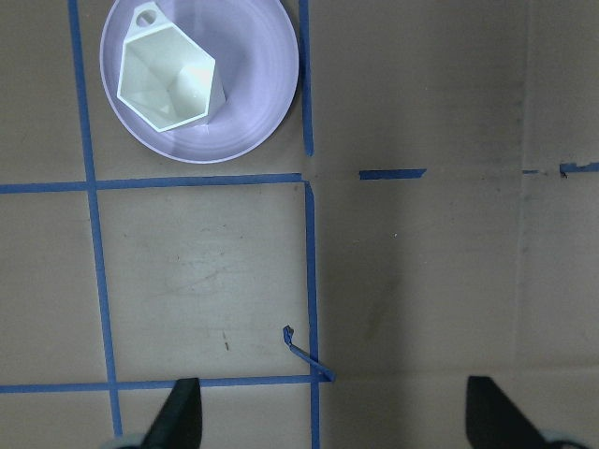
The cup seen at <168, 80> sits 45.1cm from the camera.
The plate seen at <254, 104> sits 45.8cm from the camera.
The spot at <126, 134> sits 46.7cm from the camera.
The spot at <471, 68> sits 46.0cm from the camera.
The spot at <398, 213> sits 48.5cm from the camera.
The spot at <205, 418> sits 52.3cm from the camera.
